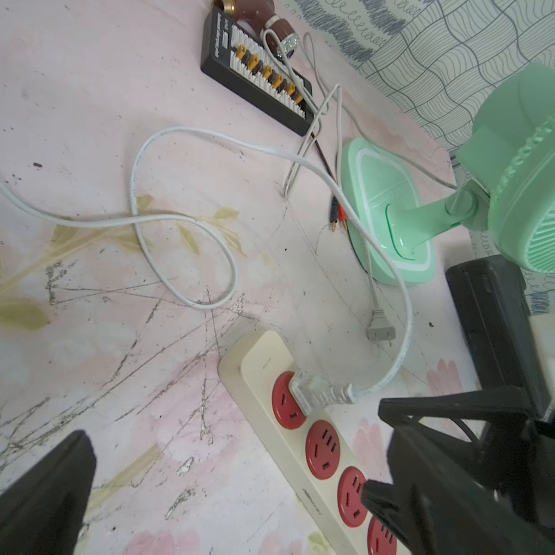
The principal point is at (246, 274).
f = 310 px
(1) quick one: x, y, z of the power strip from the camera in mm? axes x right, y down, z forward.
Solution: (9, 63, 216)
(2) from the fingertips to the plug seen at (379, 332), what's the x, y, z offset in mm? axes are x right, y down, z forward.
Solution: (156, 16, 259)
